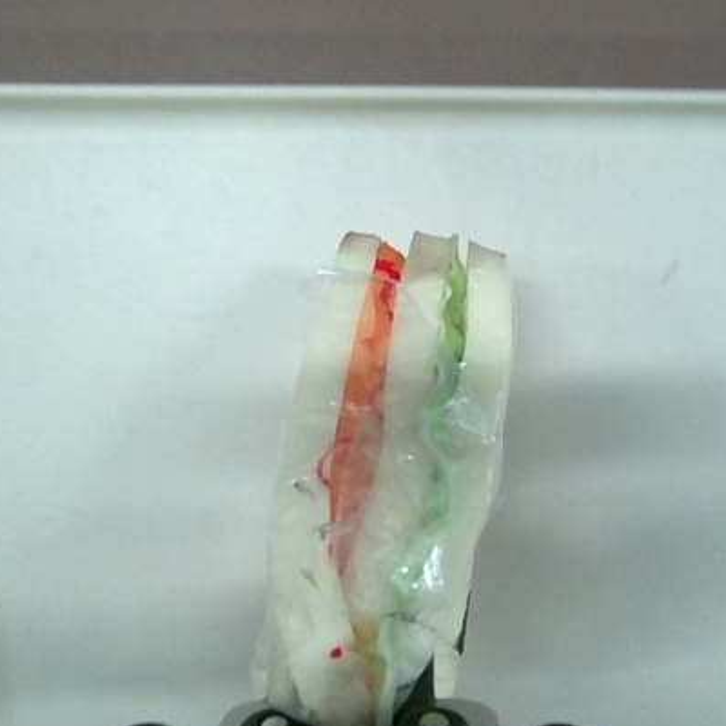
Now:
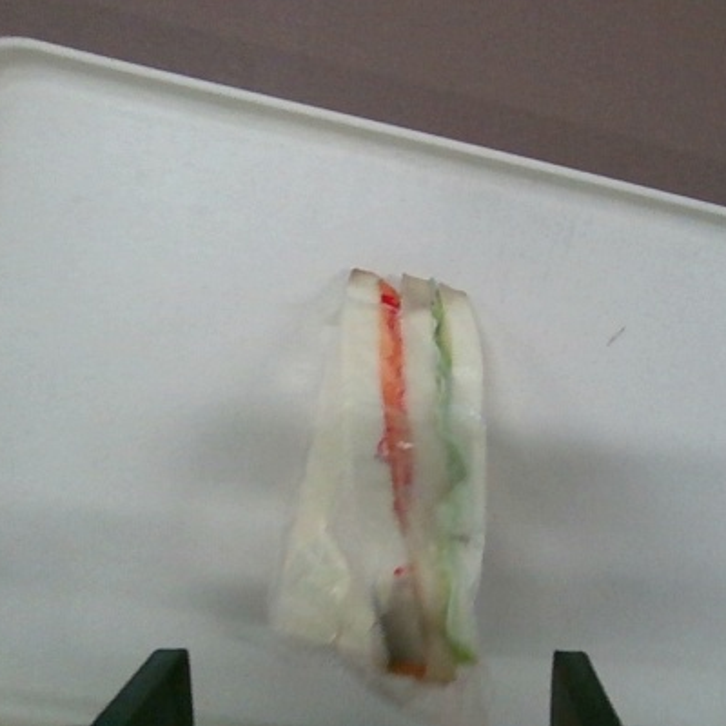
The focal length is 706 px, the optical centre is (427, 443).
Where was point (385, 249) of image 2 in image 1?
[387, 231]
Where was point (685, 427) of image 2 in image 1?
out of view
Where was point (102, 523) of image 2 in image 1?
[145, 598]
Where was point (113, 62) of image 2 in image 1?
[39, 89]
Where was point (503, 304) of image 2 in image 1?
[532, 263]
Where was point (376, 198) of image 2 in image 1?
[364, 176]
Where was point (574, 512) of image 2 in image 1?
[659, 481]
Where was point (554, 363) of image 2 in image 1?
[604, 319]
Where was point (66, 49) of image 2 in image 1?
out of view
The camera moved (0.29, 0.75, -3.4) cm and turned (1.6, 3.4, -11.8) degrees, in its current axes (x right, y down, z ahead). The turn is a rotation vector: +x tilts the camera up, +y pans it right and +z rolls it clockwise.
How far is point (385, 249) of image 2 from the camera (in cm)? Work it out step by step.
In image 1: (387, 231)
Lens distortion: small
With the camera's turn undone = (387, 231) rotated by (-1.6, -3.4, 11.8) degrees = (388, 244)
Parallax in y = 244 - 249 = -5 px, too small to triangulate
Estimated depth: about 26.9 cm
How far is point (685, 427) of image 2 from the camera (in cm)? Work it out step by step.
In image 1: out of view, so can't triangulate
Estimated depth: about 29.2 cm
